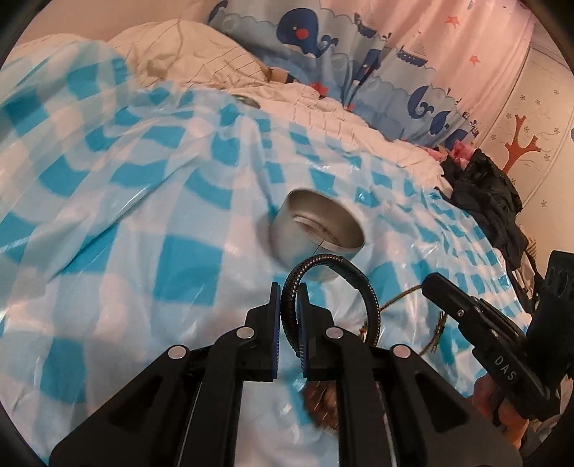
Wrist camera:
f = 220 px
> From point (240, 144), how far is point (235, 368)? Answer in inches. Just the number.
12.5
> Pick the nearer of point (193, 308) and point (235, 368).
point (235, 368)
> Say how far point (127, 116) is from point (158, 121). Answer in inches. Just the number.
4.0
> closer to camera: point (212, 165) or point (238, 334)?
point (238, 334)
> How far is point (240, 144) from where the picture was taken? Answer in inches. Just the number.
12.5
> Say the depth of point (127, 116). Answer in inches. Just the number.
11.4
